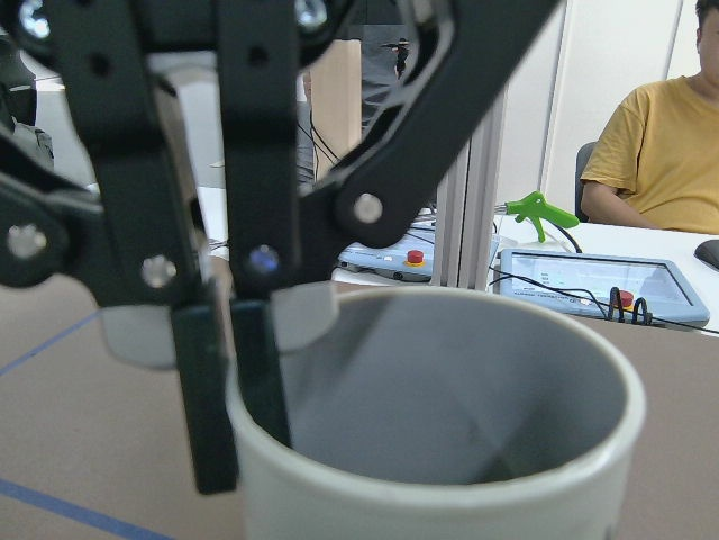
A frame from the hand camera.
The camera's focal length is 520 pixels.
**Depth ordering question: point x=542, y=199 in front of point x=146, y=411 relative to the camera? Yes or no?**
No

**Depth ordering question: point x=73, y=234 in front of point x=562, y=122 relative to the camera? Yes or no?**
Yes

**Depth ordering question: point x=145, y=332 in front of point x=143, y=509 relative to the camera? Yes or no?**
Yes

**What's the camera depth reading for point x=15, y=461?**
39.4 cm

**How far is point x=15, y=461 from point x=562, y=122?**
234.0 cm

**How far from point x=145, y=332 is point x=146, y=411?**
40.1 cm

